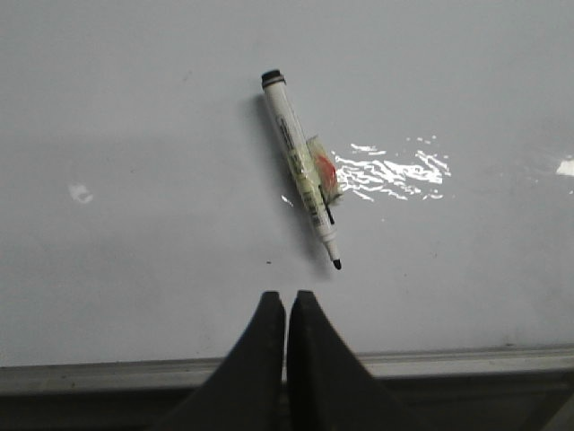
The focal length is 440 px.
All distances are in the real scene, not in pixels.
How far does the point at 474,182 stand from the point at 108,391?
0.286 m

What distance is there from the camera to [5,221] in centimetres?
29.1

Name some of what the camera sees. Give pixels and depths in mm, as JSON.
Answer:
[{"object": "uncapped white marker", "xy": [300, 171], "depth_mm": 275}]

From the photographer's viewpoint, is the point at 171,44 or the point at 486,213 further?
the point at 486,213

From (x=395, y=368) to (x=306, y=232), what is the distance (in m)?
0.116

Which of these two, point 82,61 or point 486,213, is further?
point 486,213

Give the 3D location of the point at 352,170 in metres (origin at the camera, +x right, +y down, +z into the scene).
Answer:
(0.044, -0.019, 0.301)

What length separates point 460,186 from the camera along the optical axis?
0.306m

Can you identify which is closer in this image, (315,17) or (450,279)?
(315,17)

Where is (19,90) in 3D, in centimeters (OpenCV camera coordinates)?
(-17.1, -6.8, 28.4)

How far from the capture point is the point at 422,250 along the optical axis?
0.309 metres

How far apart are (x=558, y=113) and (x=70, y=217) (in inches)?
13.18

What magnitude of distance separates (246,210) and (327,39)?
0.410ft

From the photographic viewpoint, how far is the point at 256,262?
30.4 centimetres

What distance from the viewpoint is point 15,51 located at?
11.11 inches

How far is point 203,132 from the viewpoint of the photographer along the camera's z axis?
29.4 centimetres

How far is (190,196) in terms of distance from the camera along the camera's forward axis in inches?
11.69

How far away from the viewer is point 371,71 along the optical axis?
295mm
